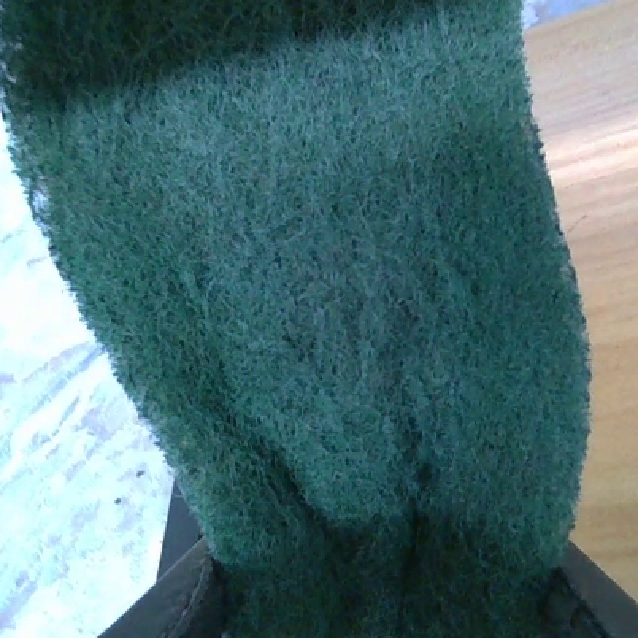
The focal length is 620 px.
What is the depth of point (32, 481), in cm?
20.7
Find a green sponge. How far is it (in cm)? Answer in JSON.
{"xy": [275, 145], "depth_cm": 7.2}
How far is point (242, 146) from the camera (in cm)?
7.2
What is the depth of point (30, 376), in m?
0.241
